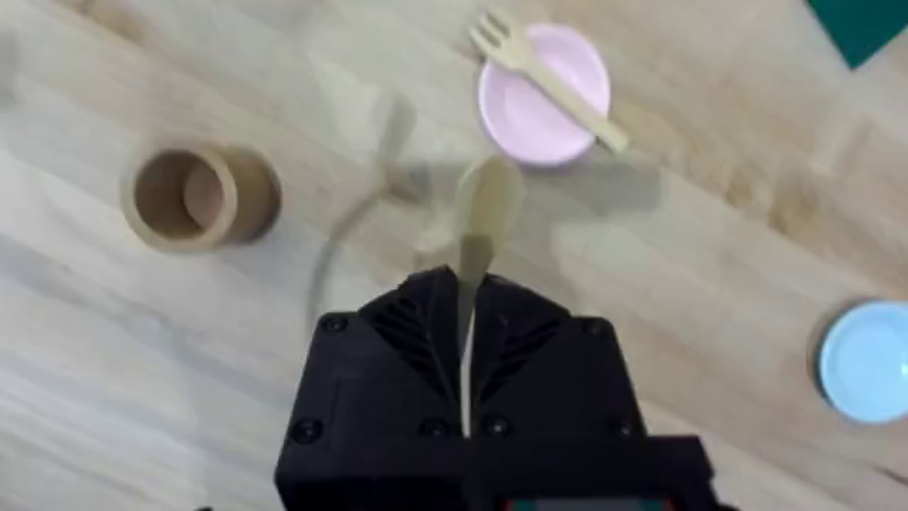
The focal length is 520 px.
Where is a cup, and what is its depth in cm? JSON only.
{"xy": [199, 198], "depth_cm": 30.6}
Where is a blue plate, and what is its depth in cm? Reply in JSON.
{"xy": [863, 361], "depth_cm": 34.6}
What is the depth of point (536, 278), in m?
0.334
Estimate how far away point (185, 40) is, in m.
0.306
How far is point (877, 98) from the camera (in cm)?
33.5
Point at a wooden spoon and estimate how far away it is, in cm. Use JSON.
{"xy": [487, 202], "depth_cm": 19.7}
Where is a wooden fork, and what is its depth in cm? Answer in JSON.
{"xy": [548, 78], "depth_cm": 30.7}
